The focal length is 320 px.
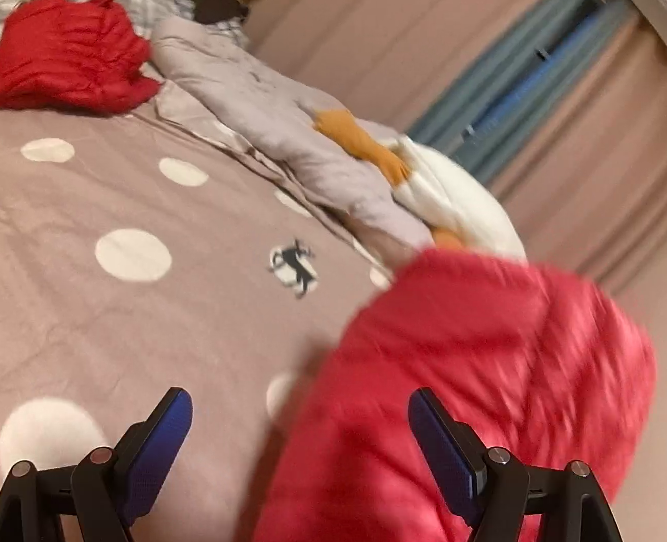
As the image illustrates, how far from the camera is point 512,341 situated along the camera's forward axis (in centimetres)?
15.3

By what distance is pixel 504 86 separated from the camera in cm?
102.8

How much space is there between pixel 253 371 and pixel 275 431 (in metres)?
0.054

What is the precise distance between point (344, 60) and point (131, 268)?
4.387 feet

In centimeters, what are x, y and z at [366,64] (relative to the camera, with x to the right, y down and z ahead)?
(16.2, -89.6, 115.5)

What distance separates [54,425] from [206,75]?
0.736 meters

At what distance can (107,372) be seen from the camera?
158 millimetres

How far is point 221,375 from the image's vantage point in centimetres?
22.1

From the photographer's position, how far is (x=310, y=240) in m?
0.458

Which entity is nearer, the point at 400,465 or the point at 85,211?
the point at 400,465

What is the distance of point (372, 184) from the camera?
603mm

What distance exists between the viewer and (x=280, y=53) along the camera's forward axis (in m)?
1.198

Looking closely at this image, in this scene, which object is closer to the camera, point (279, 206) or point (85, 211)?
point (85, 211)

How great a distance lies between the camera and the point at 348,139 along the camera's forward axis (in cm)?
73.4

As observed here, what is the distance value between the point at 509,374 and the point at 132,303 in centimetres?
25.8

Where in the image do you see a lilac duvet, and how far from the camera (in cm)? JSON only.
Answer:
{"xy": [264, 108], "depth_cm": 64.1}

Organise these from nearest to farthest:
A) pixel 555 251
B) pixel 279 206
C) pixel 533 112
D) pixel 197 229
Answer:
pixel 197 229 → pixel 279 206 → pixel 533 112 → pixel 555 251

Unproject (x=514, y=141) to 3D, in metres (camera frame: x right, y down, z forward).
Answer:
(0.749, -0.551, 1.074)
